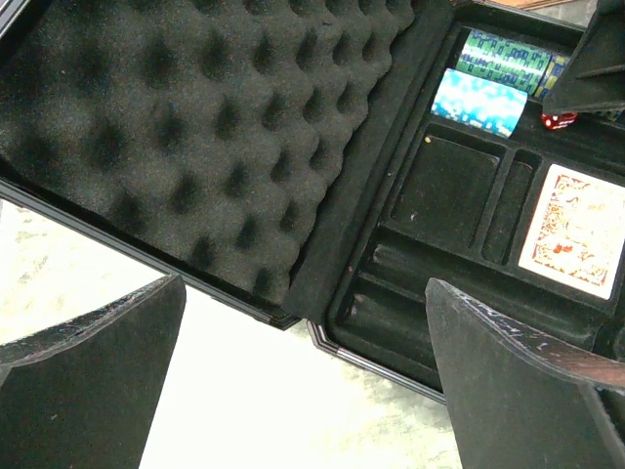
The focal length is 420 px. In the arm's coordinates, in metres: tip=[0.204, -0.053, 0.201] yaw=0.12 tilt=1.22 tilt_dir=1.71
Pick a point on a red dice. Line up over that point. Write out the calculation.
Red dice: pixel (556, 122)
Where the gripper would land: (322, 332)
Gap right in the picture ≈ 0.185 m
Gap up in the picture ≈ 0.166 m
Picture right, in the arm's axes = (cos(yaw), sin(yaw)) = (cos(0.12), sin(0.12)) = (0.993, 0.120)
Picture up, in the arm's axes = (-sin(yaw), cos(yaw)) = (-0.120, 0.993)
Move = gap right × picture right + gap up × picture up = 0.185 × (0.993, 0.120) + 0.166 × (-0.120, 0.993) = (0.164, 0.187) m
Goal = tip + move = (0.204, -0.053) + (0.164, 0.187) = (0.368, 0.134) m
Length of the move = √(0.164² + 0.187²) = 0.249 m
Lined up already (within 0.02 m)? 0.249 ≥ 0.02, so no
